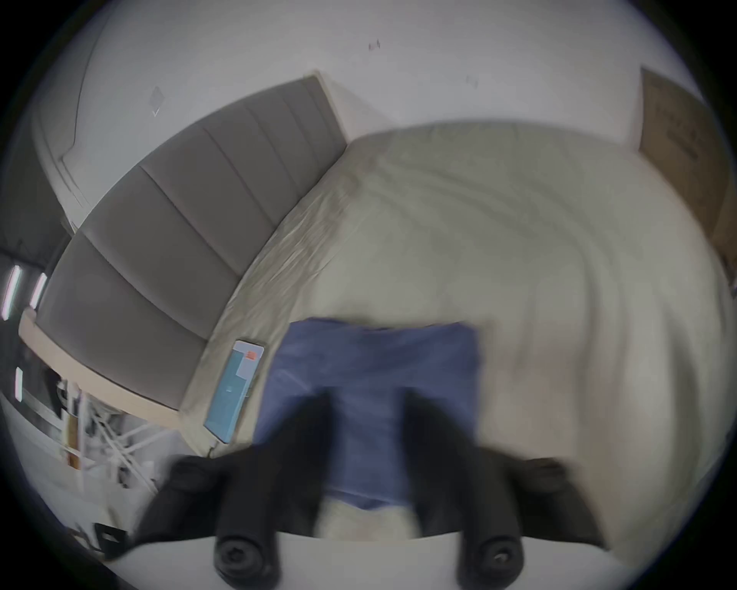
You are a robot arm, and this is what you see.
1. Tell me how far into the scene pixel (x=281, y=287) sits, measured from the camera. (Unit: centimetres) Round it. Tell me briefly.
Looks like 38 cm.
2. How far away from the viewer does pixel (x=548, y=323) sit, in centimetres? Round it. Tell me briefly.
It's roughly 21 cm from the lens.
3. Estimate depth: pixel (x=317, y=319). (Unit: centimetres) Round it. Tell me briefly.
31 cm from the camera.
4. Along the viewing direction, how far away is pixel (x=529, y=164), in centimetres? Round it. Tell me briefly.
39 cm from the camera.
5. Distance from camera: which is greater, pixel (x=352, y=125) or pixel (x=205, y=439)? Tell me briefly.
My answer is pixel (x=352, y=125).
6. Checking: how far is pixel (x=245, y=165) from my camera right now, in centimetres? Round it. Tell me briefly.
It's 41 cm away.
